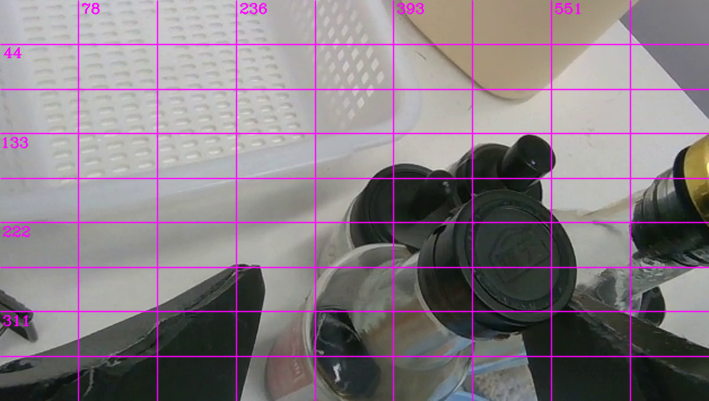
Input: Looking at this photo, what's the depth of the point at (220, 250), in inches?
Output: Around 13.6 inches
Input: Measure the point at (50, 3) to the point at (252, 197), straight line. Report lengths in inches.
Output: Around 8.4 inches
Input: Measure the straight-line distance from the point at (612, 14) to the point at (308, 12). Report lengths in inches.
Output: Around 9.4 inches
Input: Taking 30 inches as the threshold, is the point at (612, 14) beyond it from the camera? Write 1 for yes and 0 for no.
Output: 0
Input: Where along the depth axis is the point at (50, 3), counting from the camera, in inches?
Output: Around 15.3 inches
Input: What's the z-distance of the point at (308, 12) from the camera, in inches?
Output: Around 15.3 inches
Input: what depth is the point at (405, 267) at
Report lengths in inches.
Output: Around 5.3 inches
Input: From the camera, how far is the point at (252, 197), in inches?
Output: Around 14.4 inches
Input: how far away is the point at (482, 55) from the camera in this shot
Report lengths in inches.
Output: Around 17.5 inches
